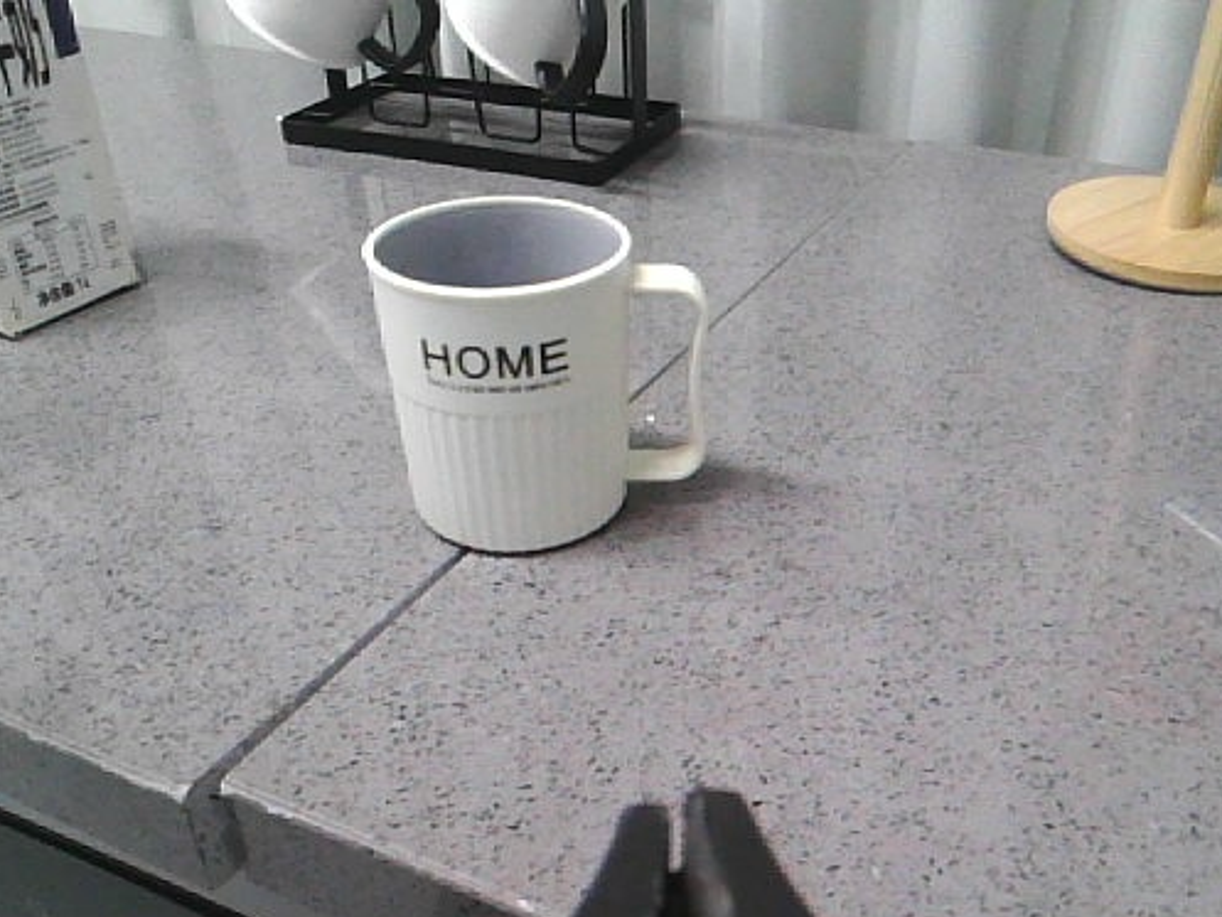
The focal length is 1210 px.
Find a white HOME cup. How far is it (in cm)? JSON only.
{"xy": [505, 293], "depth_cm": 34.3}
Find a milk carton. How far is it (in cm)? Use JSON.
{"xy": [13, 215], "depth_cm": 51.9}
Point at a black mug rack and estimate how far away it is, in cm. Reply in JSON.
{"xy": [559, 129], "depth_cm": 76.4}
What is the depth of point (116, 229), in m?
0.56
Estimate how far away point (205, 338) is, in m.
0.54
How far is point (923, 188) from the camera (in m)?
0.69
